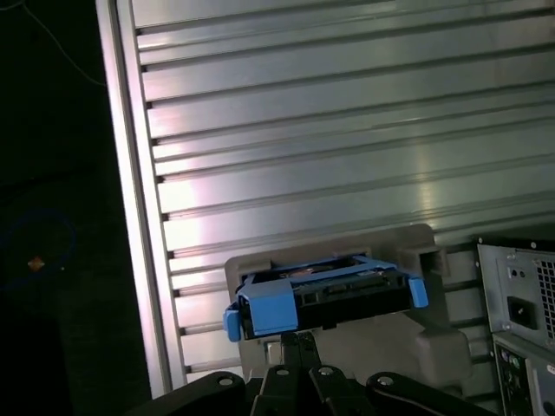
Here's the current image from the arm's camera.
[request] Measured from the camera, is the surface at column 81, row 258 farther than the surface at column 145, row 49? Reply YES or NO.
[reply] YES.
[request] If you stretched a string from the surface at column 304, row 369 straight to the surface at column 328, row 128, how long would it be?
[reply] About 28.3 centimeters.
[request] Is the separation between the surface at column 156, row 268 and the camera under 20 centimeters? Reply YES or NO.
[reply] NO.
